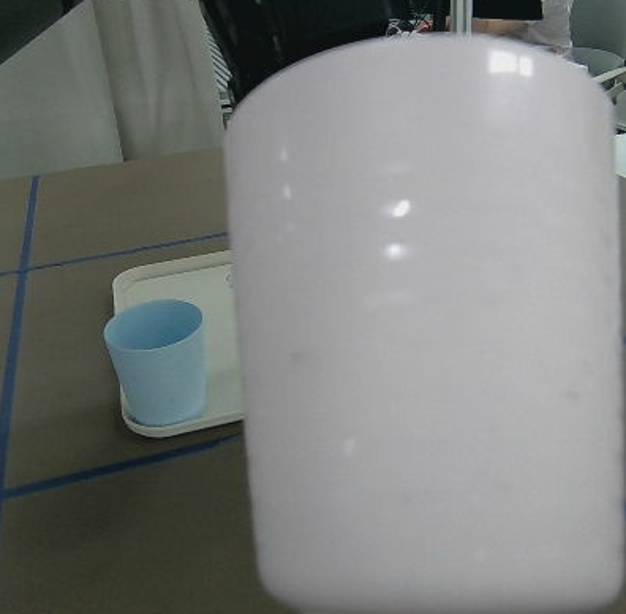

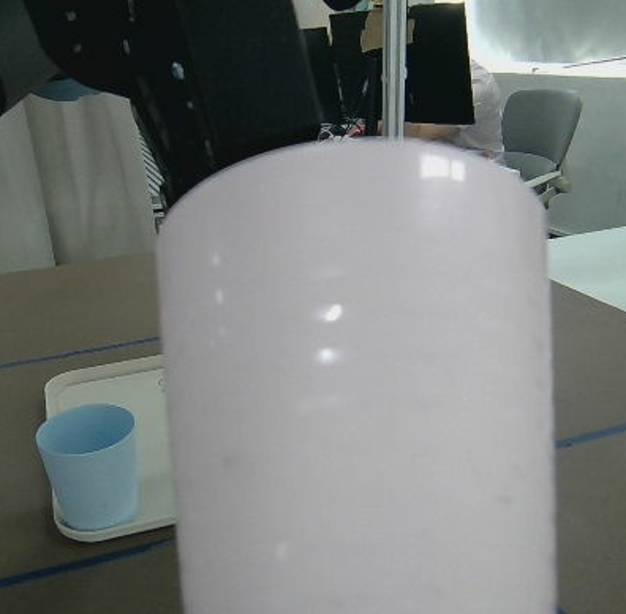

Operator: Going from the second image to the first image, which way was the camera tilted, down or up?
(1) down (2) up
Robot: 1
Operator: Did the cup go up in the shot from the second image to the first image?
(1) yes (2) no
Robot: 1
